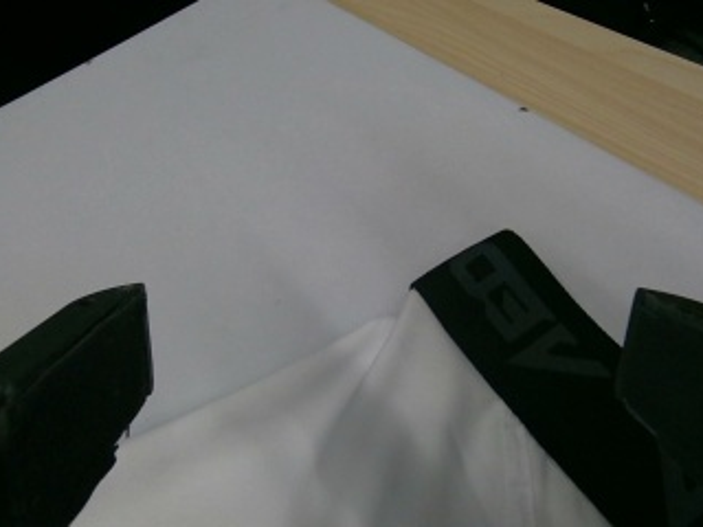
How far is pixel (372, 387) from where the picture was taken?
A) 6.1 centimeters
B) 21.0 centimeters
C) 13.9 centimeters
D) 9.2 centimeters
C)
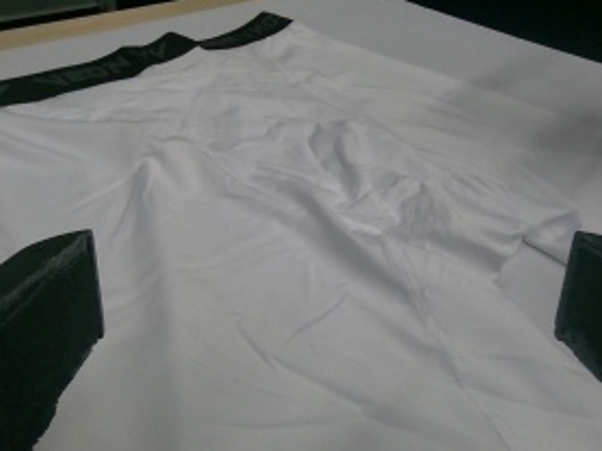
How far is pixel (385, 439) from where the picture was taken?
A) 27.4 centimeters
B) 16.3 centimeters
B)
